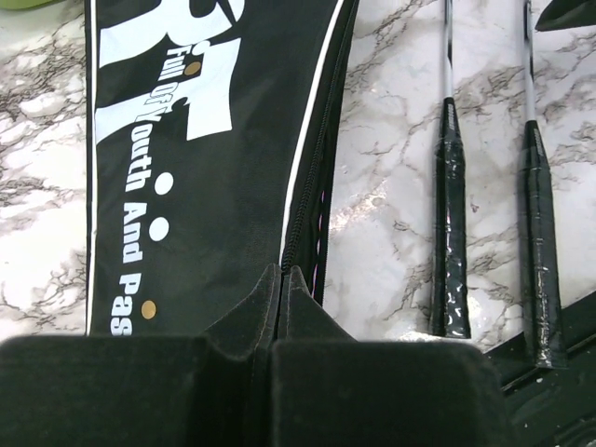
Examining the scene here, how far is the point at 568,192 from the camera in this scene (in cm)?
32.4

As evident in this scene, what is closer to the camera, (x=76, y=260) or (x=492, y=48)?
(x=76, y=260)

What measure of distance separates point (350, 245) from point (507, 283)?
13.7cm

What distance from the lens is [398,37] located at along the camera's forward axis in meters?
0.352

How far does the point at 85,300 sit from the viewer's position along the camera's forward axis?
0.295 meters

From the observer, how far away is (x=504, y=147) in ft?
1.086

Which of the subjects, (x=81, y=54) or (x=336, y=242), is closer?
(x=336, y=242)

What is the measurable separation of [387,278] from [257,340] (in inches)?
9.56

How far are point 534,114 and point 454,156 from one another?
0.107 meters

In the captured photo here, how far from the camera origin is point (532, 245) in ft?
0.973

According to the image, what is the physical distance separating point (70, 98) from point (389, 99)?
294 mm

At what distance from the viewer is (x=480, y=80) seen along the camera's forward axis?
34.4cm

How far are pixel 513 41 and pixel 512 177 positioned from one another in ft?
0.465

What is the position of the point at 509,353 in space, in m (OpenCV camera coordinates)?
(0.172, 0.103, 0.296)

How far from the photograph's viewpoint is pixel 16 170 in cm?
31.6

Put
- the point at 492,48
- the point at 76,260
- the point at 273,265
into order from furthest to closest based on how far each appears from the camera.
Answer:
the point at 492,48, the point at 76,260, the point at 273,265

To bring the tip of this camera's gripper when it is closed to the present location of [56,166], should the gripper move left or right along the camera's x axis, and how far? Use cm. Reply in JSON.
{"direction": "left", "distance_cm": 20.8}

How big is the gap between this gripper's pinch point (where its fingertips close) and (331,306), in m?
0.160

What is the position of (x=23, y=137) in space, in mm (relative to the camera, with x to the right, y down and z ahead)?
(-247, -81, 322)

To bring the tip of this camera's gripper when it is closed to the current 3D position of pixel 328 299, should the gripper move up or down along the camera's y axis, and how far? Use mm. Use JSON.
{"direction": "down", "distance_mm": 40}

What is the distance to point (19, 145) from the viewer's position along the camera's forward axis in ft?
1.051

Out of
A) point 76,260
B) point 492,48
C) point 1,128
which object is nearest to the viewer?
point 76,260

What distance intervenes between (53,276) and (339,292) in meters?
0.237

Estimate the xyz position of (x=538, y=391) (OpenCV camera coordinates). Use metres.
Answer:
(0.192, 0.132, 0.291)

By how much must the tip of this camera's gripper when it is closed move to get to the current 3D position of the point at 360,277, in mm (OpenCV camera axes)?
(57, 23, 155)

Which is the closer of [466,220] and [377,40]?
[466,220]

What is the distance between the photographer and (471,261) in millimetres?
309
